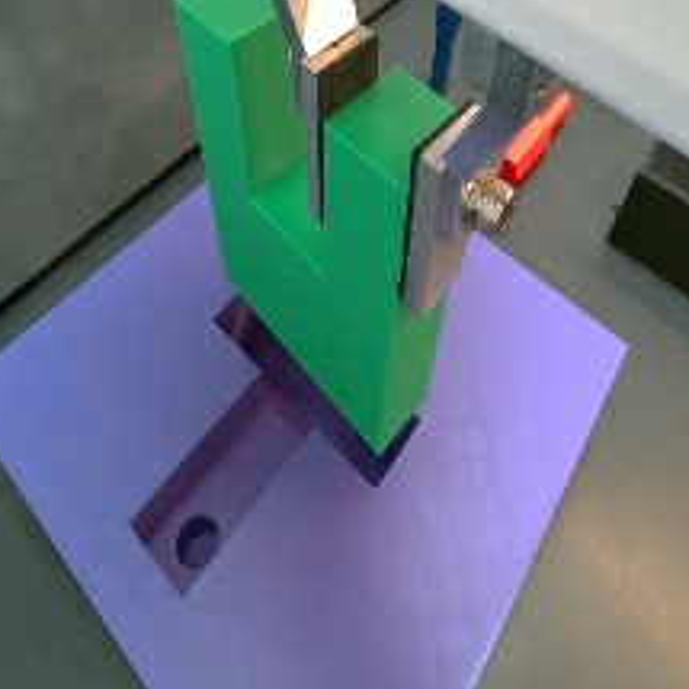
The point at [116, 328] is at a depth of 25 cm.
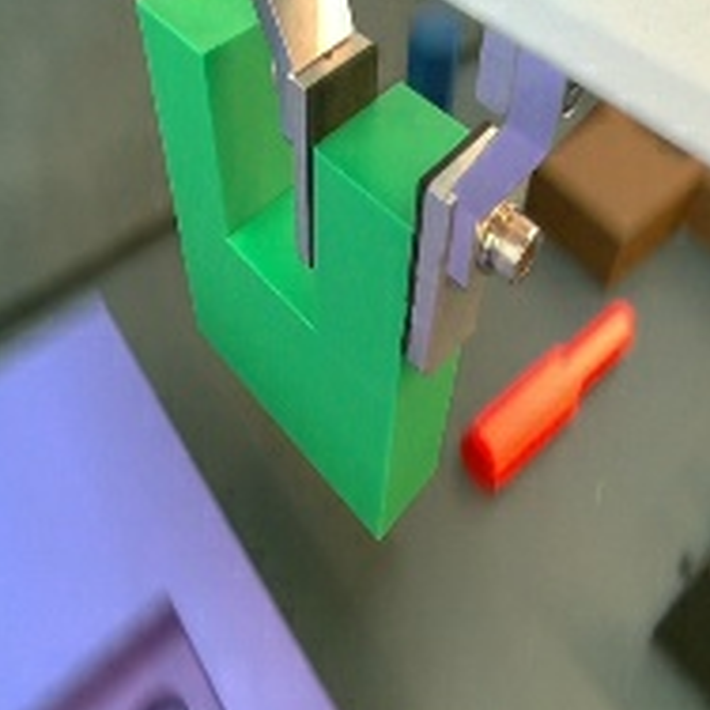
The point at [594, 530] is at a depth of 25 cm.
